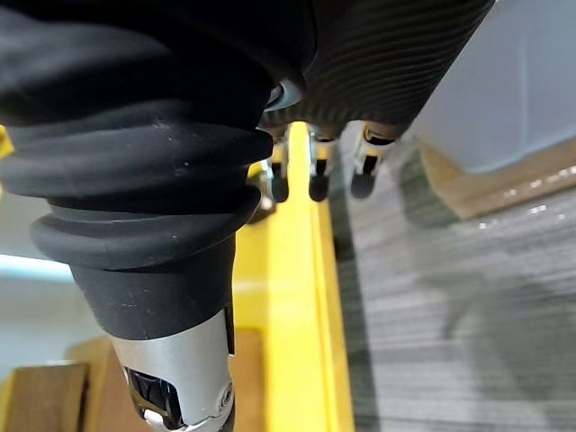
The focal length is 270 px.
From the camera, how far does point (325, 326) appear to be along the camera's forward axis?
0.539 m

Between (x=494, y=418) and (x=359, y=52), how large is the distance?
2.116ft

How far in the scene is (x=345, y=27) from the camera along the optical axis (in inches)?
2.37

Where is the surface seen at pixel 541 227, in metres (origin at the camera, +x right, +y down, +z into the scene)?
(0.455, -0.001, 0.470)

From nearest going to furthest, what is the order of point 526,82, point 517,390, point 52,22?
point 52,22 → point 526,82 → point 517,390

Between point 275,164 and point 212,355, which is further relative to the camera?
point 275,164

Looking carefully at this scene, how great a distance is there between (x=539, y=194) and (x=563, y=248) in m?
0.100

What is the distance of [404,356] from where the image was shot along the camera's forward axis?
578mm

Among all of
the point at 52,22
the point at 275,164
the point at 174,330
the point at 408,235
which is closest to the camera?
the point at 52,22

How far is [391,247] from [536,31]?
50.2 cm

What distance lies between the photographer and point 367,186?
0.510 ft

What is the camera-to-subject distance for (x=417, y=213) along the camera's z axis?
618 mm

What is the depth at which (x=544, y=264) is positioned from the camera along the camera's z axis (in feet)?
1.503

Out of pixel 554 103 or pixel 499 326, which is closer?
pixel 554 103

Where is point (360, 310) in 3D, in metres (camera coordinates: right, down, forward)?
(0.195, 0.203, 0.664)

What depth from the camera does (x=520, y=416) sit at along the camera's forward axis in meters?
0.440

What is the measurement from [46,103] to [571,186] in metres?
0.670

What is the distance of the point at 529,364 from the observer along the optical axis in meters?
0.446

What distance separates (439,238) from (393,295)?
160 mm

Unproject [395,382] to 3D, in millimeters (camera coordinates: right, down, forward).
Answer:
(245, 330, 581)

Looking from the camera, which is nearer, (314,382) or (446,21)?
(446,21)

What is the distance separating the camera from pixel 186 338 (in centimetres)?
6.4

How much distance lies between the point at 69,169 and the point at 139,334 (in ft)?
0.123
